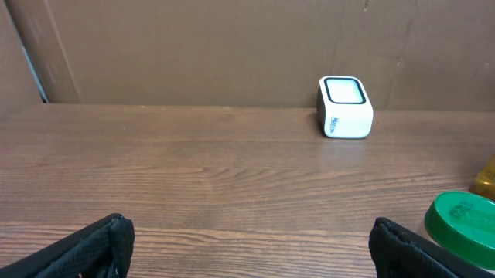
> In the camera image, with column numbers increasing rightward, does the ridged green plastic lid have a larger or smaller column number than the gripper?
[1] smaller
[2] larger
[2]
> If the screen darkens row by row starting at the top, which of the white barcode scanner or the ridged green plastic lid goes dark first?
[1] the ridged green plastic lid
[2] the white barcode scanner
[2]
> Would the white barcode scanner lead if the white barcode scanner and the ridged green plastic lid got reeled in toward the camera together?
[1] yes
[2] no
[2]
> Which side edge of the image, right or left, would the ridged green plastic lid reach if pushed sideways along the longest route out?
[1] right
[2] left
[2]
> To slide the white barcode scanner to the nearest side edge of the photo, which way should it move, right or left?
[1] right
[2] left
[1]
